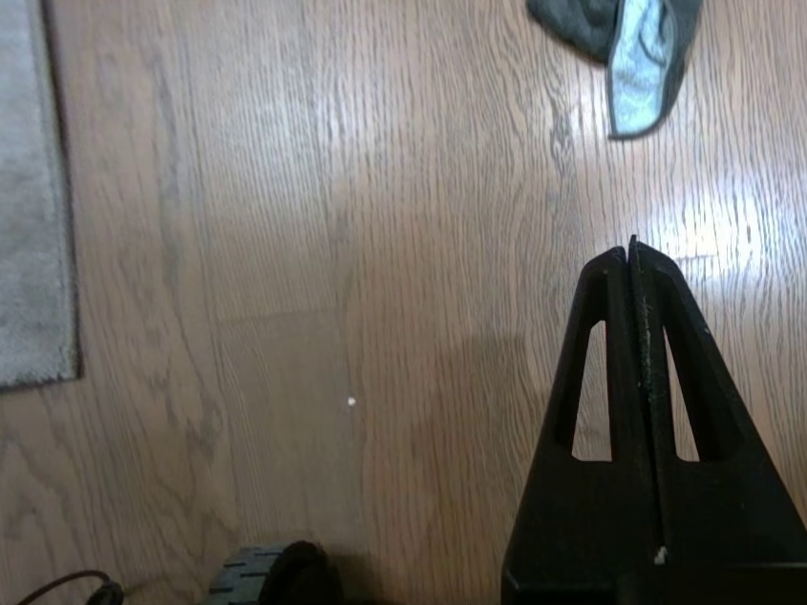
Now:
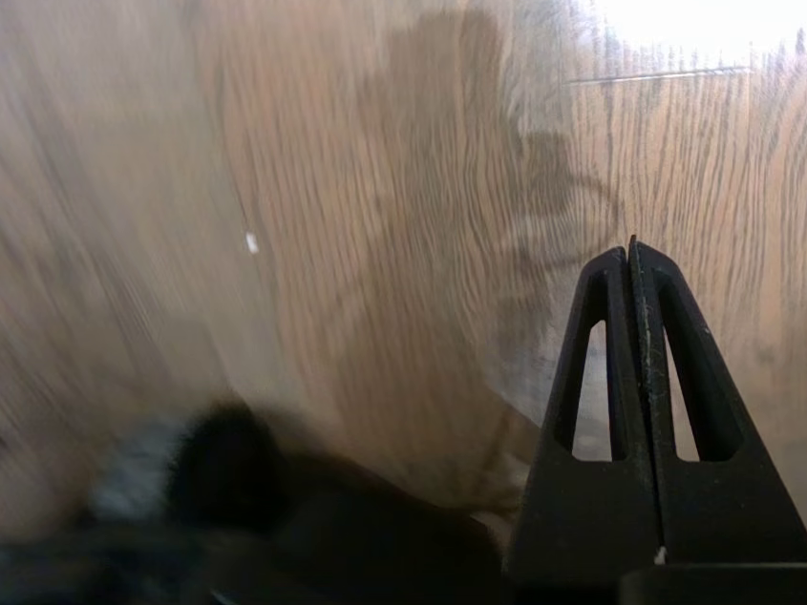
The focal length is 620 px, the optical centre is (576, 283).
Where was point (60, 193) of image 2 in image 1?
[219, 366]
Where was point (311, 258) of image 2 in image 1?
[395, 411]
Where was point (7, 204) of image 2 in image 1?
[179, 377]
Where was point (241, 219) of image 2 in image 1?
[346, 382]
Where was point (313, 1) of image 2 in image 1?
[419, 228]
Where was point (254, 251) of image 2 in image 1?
[352, 405]
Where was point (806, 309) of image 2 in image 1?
[795, 440]
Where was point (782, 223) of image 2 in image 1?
[761, 368]
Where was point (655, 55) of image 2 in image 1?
hidden
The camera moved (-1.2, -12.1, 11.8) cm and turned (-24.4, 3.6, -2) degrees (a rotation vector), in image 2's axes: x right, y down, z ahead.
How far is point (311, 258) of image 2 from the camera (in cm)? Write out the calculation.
Same point in image 1: (395, 411)
Lens distortion: small
Without the rotation = (395, 411) rotated by (24.4, -3.6, 2) degrees = (350, 135)
Parallax in y = 135 - 258 = -123 px
Pixels from centre = 135 - 283 = -148 px
Depth = (focal length × move down - pixels from centre × move ahead) / parallax = (620 × (-12.1) - (-148) × 11.8) / (-123) = (-7502 - (-1746.4)) / (-123) = -5755.6 / (-123) = 46.8 cm
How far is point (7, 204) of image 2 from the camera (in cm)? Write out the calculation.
Same point in image 1: (179, 377)
Lens distortion: small
Without the rotation = (179, 377) rotated by (24.4, -3.6, 2) degrees = (108, 90)
Parallax in y = 90 - 204 = -114 px
Pixels from centre = 90 - 283 = -193 px
Depth = (focal length × move down - pixels from centre × move ahead) / parallax = (620 × (-12.1) - (-193) × 11.8) / (-114) = (-7502 - (-2277.4)) / (-114) = -5224.6 / (-114) = 45.8 cm
